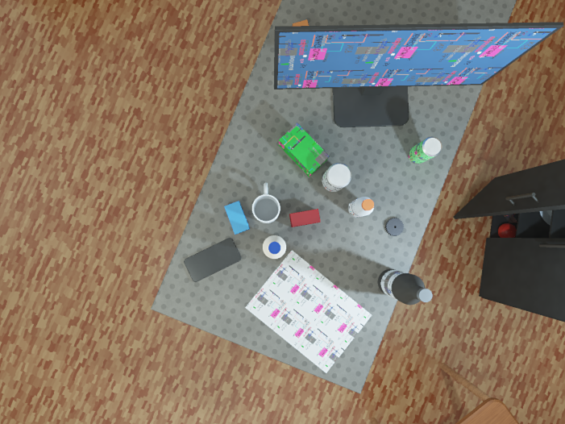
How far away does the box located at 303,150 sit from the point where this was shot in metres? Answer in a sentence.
Looking through the camera, the box located at 303,150 is about 1.25 metres away.

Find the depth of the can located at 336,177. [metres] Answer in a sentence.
Relative to the camera, the can located at 336,177 sits at a depth of 1.20 metres.

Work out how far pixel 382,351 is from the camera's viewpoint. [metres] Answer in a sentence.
The range from the camera to pixel 382,351 is 1.94 metres.

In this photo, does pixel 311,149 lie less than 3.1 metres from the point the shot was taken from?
yep

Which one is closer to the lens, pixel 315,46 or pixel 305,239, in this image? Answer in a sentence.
The nearer to the camera, of pixel 315,46 and pixel 305,239, is pixel 315,46.

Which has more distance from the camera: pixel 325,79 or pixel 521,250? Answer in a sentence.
Looking at pixel 521,250 and pixel 325,79, the one further back is pixel 521,250.

